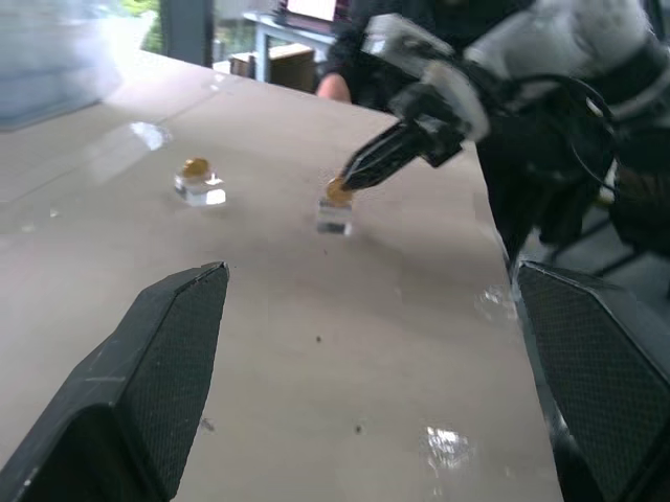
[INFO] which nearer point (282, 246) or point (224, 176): point (282, 246)
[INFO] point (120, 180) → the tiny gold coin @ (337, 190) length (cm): 19
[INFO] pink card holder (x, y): not visible
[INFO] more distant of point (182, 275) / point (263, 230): point (263, 230)
